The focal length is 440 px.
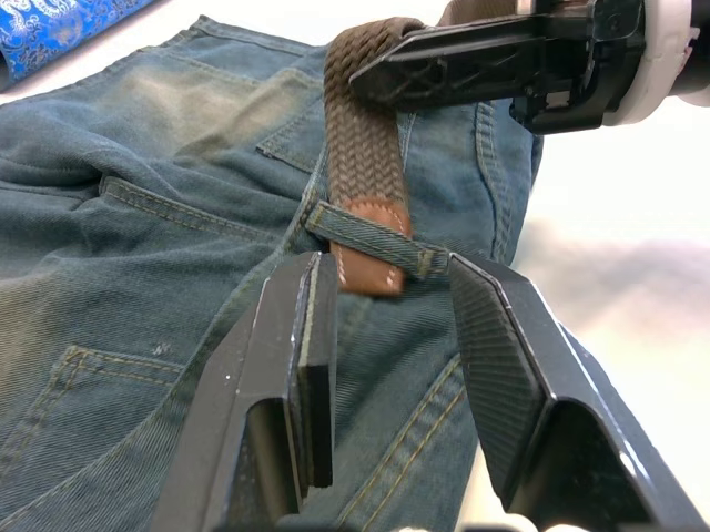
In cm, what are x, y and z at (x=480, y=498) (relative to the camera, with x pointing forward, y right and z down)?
(15.3, 4.5, 8.3)

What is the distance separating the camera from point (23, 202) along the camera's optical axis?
0.828ft

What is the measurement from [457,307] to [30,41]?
0.455 meters

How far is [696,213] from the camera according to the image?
240 millimetres

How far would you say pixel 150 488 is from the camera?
0.148 metres

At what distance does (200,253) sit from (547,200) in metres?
0.197

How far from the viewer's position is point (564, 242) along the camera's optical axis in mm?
231

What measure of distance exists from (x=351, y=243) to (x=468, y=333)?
0.383 feet

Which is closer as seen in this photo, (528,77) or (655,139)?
(528,77)

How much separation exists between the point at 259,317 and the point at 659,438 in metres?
0.168

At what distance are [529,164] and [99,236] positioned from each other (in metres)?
0.247

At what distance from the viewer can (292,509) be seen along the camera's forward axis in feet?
0.222

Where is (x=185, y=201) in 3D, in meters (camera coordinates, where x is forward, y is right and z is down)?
(0.246, -0.095, -0.036)

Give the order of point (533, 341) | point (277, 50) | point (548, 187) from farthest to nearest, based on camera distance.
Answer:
point (277, 50)
point (548, 187)
point (533, 341)

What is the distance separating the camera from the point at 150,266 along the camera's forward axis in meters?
0.218

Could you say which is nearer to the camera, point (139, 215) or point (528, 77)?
point (528, 77)

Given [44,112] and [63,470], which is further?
[44,112]

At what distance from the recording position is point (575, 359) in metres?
0.062

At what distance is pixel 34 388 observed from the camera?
7.08 inches

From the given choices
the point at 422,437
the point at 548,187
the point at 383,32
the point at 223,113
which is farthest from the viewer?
the point at 223,113

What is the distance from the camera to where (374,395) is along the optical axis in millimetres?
169

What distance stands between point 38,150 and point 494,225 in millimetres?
286

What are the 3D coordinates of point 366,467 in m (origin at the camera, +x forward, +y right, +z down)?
(0.151, 0.004, 0.071)
